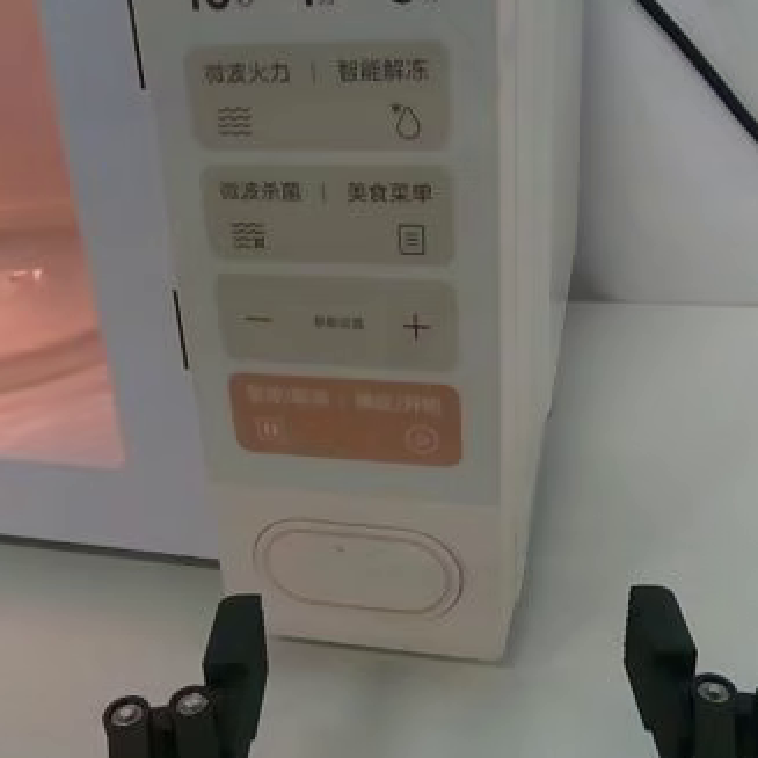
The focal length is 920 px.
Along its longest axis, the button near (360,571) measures 0.06 meters.
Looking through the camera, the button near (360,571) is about 0.25 meters away.
